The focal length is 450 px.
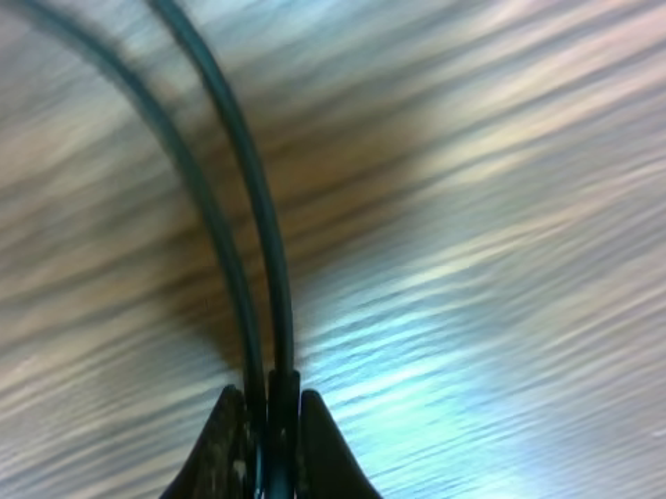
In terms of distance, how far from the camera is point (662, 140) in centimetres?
10.4

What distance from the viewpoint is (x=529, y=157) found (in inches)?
3.98

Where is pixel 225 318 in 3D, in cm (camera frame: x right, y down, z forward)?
(-2.5, 1.6, 10.2)

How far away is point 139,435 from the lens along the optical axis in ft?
0.36

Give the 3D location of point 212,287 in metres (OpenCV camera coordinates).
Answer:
(-0.027, 0.009, 0.100)

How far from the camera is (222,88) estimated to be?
0.09 meters

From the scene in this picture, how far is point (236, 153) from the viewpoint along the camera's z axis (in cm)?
9.1

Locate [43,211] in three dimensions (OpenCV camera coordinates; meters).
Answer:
(-0.061, -0.008, 0.089)

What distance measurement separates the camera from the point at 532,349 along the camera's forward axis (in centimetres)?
11.6

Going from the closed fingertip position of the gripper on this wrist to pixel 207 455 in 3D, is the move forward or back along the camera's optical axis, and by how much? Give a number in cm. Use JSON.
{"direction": "back", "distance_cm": 3.1}

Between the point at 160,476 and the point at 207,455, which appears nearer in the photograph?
the point at 207,455

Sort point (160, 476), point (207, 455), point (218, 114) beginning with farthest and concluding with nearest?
point (160, 476) > point (218, 114) > point (207, 455)

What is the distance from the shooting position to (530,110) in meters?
0.10

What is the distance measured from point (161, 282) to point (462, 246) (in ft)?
0.22

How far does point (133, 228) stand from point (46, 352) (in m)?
0.04

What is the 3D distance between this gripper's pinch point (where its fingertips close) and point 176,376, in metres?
0.03

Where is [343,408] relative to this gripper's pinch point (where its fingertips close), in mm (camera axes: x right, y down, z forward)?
(12, 5, 20)

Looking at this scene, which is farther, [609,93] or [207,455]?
[609,93]

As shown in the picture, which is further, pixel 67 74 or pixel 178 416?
pixel 178 416

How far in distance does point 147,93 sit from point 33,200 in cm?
3.3

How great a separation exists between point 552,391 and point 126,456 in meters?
0.11

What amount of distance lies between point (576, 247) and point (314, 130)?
0.218 ft

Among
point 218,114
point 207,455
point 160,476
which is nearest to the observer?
point 207,455

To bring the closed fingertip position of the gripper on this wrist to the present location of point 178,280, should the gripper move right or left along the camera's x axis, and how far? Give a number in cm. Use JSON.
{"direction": "left", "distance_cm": 2.5}

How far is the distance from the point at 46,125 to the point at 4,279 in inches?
1.41

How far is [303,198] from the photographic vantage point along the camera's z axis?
0.317 ft

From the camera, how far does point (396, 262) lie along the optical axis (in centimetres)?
10.4
